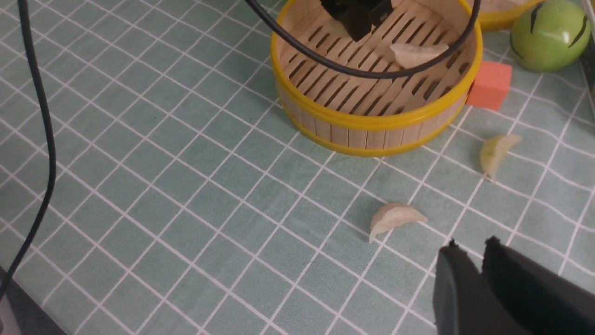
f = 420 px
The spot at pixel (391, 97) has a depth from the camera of forty-six centimetres.
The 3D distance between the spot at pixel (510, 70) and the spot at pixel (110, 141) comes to forty-five centimetres.
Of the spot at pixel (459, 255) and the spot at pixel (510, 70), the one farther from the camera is the spot at pixel (510, 70).
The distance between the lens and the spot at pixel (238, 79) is fifty-two centimetres.
